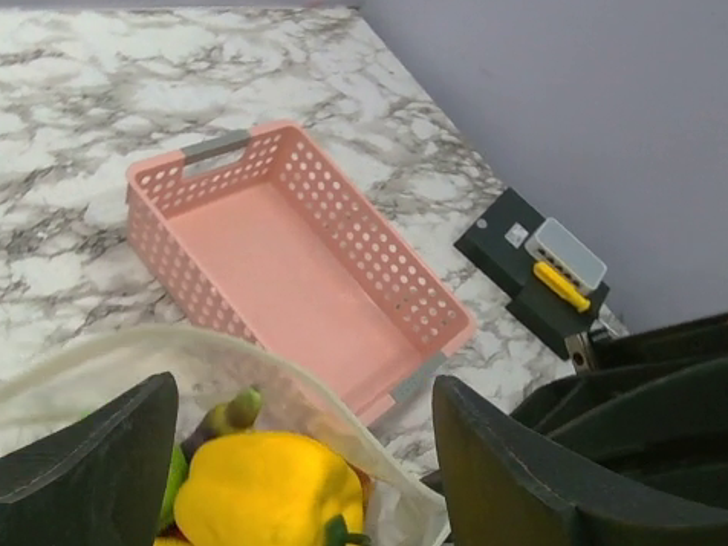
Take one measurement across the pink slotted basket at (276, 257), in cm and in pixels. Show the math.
Physical span: about 29.7 cm
Opposite edges: (178, 150), (404, 398)
Apparent span = sqrt((404 - 178)^2 + (398 - 150)^2) = 336 px
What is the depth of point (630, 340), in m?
0.241
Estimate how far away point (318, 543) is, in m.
0.240
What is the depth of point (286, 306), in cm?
60.3
